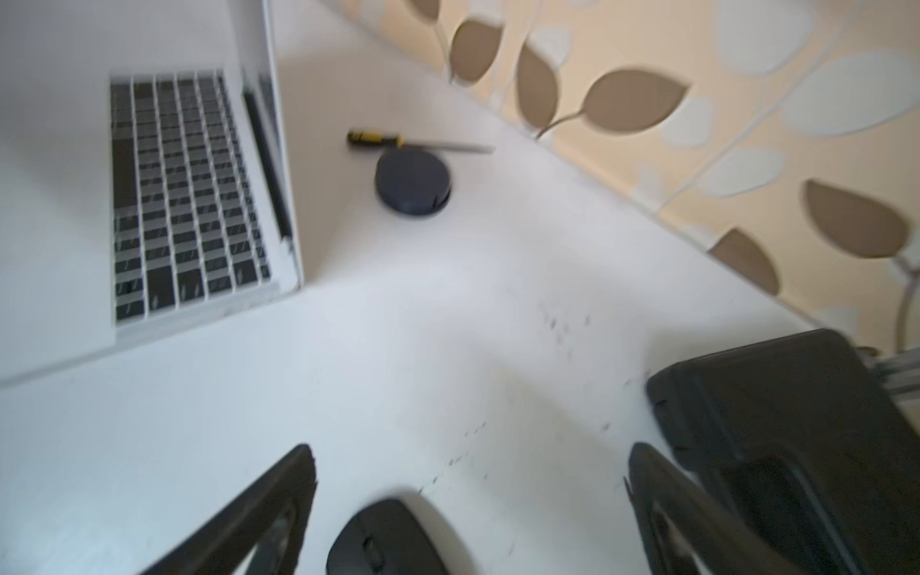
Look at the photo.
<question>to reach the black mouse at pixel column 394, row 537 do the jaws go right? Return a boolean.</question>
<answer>False</answer>
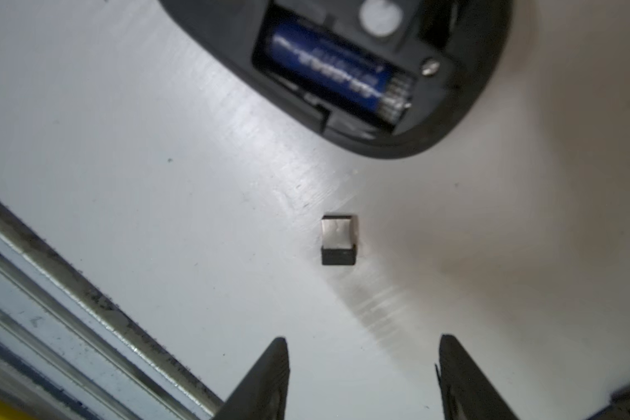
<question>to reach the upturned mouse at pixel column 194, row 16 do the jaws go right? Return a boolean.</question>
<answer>False</answer>
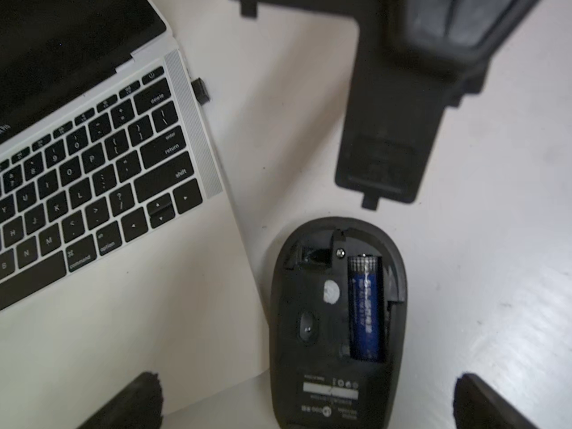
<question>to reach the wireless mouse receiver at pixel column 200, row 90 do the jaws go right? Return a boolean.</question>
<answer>False</answer>
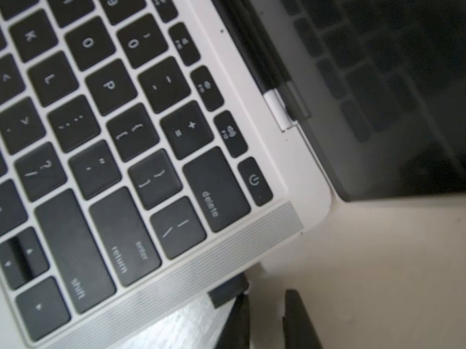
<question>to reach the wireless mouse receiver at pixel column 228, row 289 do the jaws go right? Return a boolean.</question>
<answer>False</answer>
